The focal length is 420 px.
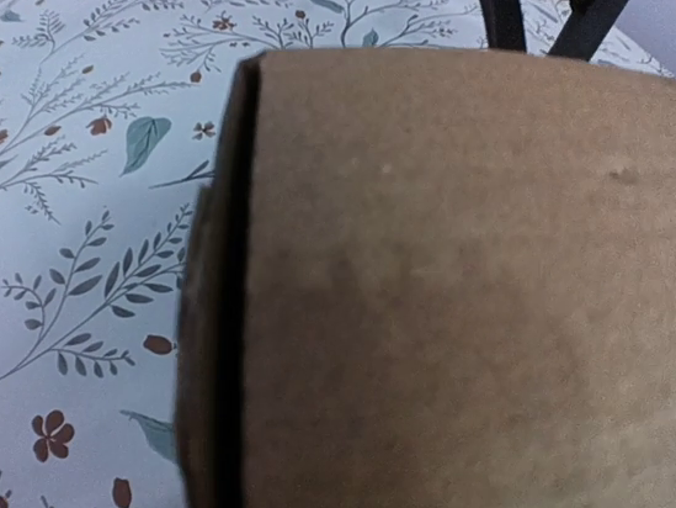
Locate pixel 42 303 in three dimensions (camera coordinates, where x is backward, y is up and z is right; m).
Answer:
(-0.121, -0.019, -0.103)

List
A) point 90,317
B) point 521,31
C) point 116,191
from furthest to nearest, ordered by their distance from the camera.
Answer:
1. point 116,191
2. point 90,317
3. point 521,31

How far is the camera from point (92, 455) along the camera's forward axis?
0.104 meters

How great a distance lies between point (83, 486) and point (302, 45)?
0.223 metres

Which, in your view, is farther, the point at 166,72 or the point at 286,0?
the point at 286,0

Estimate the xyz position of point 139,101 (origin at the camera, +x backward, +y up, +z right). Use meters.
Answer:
(-0.170, 0.070, -0.091)

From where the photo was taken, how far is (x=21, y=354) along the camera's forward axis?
0.112m

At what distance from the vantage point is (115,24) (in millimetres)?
197

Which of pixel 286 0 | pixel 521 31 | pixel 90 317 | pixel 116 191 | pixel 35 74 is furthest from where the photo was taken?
pixel 286 0

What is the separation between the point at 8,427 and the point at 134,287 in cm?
6.7

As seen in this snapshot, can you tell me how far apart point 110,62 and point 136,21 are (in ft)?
0.137

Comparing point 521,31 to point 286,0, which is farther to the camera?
point 286,0

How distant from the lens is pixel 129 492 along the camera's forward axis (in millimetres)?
101

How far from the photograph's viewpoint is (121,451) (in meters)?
0.106

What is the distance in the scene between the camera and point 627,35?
35.0 cm

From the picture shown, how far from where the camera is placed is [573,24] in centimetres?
10.5

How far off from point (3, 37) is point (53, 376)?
224mm

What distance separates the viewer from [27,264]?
12.6 cm

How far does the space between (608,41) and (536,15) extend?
0.091 metres

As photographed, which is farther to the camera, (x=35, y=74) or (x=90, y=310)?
(x=35, y=74)

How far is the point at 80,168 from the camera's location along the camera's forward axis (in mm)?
149

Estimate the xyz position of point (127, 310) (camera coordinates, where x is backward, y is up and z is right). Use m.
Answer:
(-0.127, -0.019, -0.070)

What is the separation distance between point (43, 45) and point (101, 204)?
135mm
